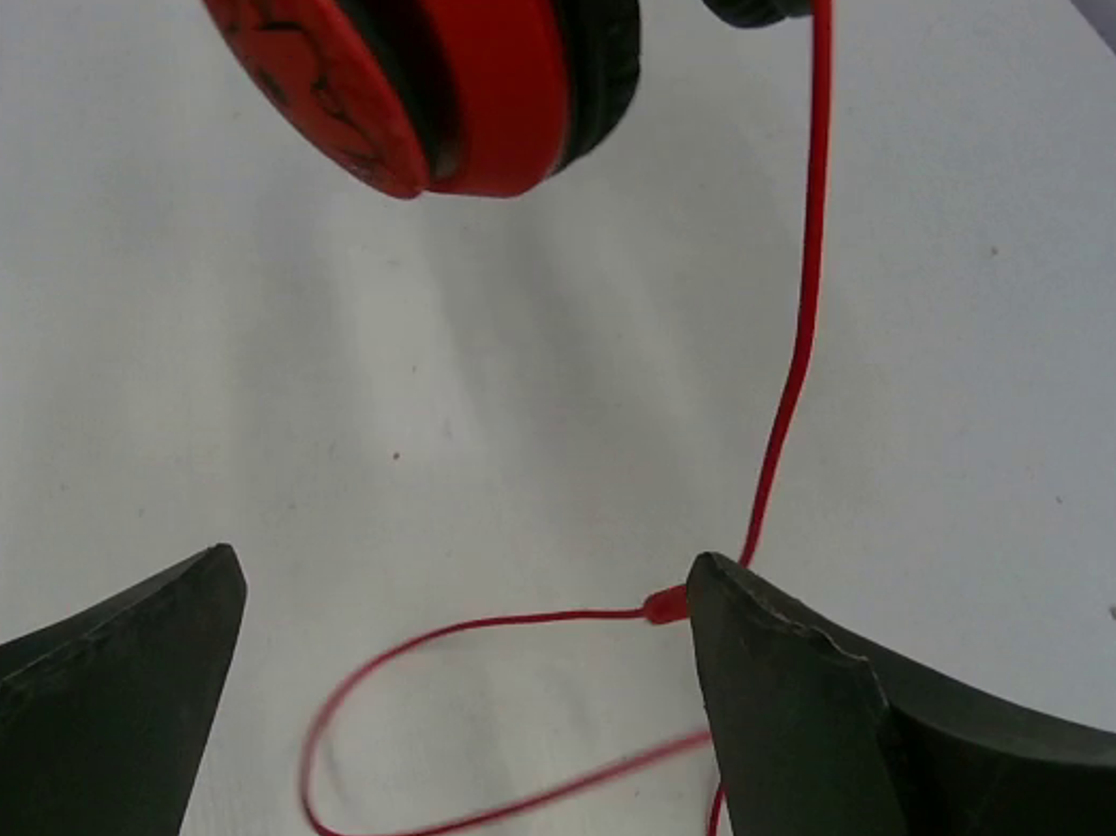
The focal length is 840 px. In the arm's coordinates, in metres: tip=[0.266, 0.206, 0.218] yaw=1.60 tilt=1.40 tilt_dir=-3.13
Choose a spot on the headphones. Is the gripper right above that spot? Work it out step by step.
Headphones: pixel (443, 71)
Where the gripper would land: (440, 772)
Gap right in the image ≈ -0.008 m
Gap up in the image ≈ 0.074 m
Image right, in the arm's axes = (cos(yaw), sin(yaw)) = (cos(1.60), sin(1.60)) = (-0.029, 1.000)
Image up, in the arm's axes = (-sin(yaw), cos(yaw)) = (-1.000, -0.029)
Move = gap right × image right + gap up × image up = -0.008 × (-0.029, 1.000) + 0.074 × (-1.000, -0.029) = (-0.074, -0.010) m
Target = tip + move = (0.266, 0.206) + (-0.074, -0.010) = (0.192, 0.196) m
Distance to move = √((-0.074)² + (-0.010)²) = 0.075 m
Lined up (within 0.02 m)? 0.075 ≥ 0.02, so no
